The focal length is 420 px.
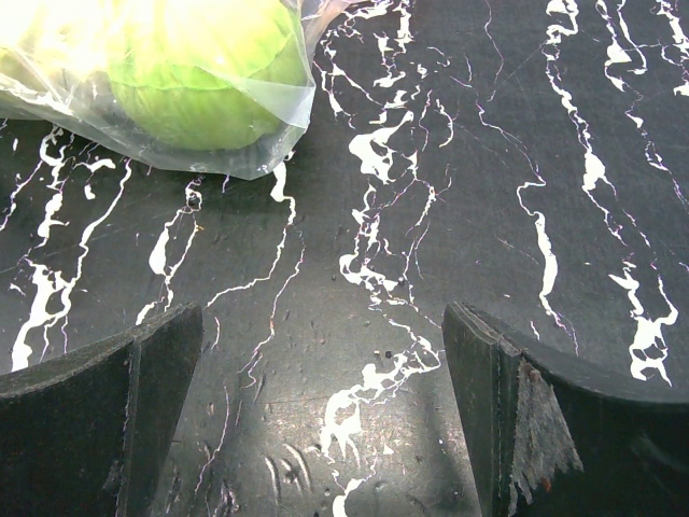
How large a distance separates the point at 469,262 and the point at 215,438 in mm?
143

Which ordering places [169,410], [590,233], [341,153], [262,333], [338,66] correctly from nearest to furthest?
[169,410] < [262,333] < [590,233] < [341,153] < [338,66]

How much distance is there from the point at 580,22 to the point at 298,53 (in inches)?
8.85

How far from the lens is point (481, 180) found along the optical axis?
0.24m

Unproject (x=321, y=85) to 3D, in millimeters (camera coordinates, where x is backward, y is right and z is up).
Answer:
(-276, -16, 116)

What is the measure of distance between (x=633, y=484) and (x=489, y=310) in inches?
5.60

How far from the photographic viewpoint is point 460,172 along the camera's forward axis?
0.24m

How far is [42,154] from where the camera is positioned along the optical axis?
254 mm

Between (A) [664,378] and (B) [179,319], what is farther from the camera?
(A) [664,378]

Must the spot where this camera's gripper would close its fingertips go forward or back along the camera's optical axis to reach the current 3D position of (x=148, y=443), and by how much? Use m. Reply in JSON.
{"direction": "back", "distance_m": 0.044}

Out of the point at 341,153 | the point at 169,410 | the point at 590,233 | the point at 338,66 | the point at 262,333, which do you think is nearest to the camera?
the point at 169,410

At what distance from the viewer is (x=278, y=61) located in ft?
0.66

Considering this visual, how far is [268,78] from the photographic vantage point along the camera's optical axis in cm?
20.3

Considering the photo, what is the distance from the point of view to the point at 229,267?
0.702 ft

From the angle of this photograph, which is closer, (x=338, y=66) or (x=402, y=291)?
(x=402, y=291)

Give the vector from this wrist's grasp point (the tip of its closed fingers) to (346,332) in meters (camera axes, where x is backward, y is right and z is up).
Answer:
(-0.047, 0.008, -0.016)

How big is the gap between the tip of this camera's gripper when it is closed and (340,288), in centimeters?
5.8

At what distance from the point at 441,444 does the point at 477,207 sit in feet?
0.40

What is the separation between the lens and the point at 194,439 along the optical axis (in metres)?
0.18

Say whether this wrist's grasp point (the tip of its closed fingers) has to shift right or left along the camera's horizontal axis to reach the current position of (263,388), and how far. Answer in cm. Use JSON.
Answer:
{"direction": "left", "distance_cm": 2.8}

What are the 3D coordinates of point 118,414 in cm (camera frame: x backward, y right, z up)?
(-9.1, -4.9, -3.3)

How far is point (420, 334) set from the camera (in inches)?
7.68

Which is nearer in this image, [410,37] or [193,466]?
[193,466]

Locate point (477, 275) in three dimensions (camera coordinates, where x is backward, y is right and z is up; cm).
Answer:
(-20.9, 6.5, -0.6)

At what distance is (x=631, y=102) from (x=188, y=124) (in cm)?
26.3

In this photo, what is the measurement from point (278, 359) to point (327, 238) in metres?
0.07

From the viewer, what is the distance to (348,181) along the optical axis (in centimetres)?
23.8
